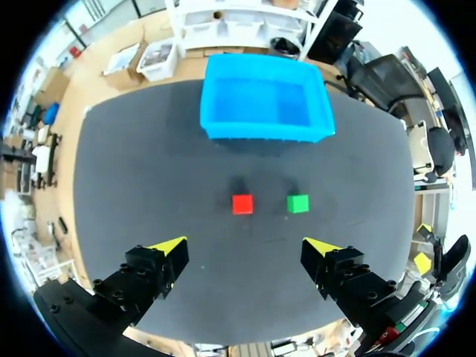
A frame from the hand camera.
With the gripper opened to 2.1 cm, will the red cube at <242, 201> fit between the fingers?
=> no
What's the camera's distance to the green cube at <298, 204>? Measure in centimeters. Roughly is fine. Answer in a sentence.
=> Measured from the camera, the green cube at <298, 204> is 26 cm away.
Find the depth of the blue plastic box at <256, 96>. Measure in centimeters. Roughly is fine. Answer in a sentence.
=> The camera sees the blue plastic box at <256, 96> at a depth of 30 cm.
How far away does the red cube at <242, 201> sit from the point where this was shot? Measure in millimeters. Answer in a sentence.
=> The distance between the lens and the red cube at <242, 201> is 253 mm.
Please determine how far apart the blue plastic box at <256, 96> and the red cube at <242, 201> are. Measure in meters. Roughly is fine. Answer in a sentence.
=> The distance from the blue plastic box at <256, 96> to the red cube at <242, 201> is 0.22 m.
